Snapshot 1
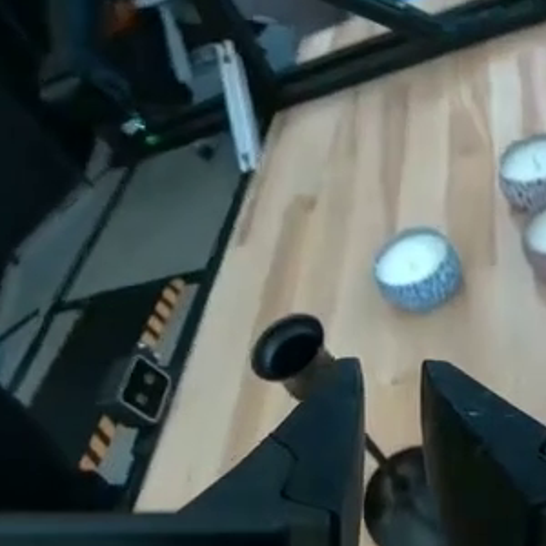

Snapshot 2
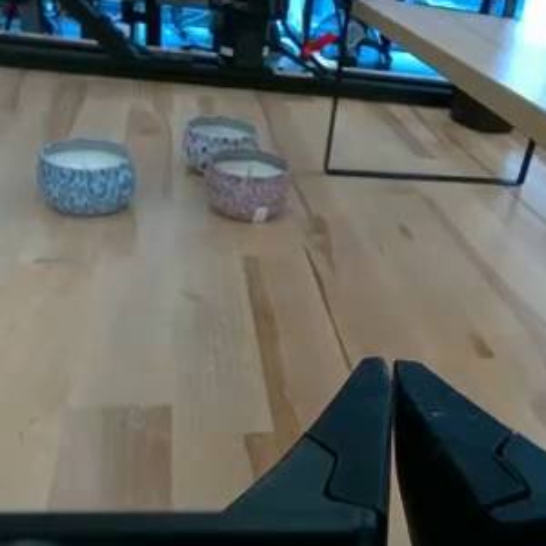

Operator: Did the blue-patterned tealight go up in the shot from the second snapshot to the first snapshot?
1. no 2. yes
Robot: 1
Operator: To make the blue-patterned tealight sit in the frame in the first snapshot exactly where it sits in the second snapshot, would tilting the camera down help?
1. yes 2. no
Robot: 1
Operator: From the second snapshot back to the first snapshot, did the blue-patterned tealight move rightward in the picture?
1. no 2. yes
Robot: 2
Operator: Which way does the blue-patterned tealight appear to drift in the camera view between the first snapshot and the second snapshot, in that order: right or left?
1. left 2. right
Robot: 1
